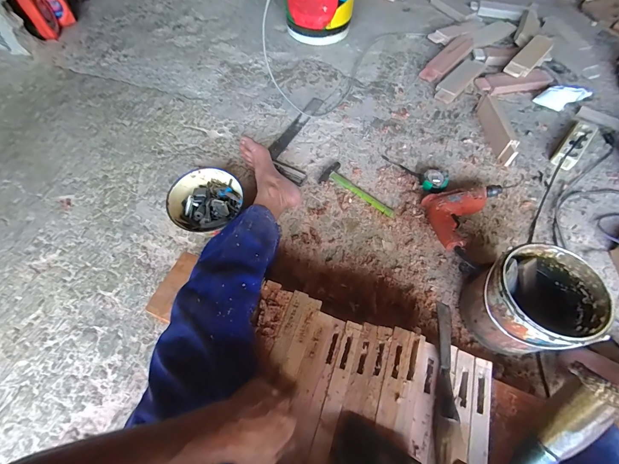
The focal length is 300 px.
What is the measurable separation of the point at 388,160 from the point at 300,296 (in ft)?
1.761

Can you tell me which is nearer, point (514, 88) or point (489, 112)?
point (489, 112)

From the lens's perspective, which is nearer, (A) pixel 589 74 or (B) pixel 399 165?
(B) pixel 399 165

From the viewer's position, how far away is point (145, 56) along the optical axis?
117.5cm

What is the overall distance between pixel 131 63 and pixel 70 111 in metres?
0.311

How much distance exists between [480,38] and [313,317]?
4.311 feet

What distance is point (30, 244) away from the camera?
29.64 inches

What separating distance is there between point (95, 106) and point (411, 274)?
1.163 metres

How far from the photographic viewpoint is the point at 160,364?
0.425 meters

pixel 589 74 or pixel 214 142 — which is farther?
pixel 589 74

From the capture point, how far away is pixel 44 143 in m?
0.921

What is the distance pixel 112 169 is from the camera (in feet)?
2.882

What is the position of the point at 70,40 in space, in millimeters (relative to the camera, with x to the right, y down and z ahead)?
(-971, -779, 1206)

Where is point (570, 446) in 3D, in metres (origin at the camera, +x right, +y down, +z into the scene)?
(0.234, 0.192, 0.265)

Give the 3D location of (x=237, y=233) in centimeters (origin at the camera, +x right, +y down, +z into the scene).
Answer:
(-15.5, 0.3, 64.0)

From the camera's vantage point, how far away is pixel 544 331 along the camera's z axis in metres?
0.484

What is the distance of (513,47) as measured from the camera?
3.732 feet

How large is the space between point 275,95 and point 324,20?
0.372 meters

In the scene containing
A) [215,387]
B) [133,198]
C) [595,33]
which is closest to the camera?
[215,387]

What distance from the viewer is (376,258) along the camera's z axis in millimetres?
748

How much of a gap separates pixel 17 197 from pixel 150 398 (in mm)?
782

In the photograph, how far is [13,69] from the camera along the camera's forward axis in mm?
1125

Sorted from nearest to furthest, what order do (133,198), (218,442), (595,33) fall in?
(218,442) → (133,198) → (595,33)
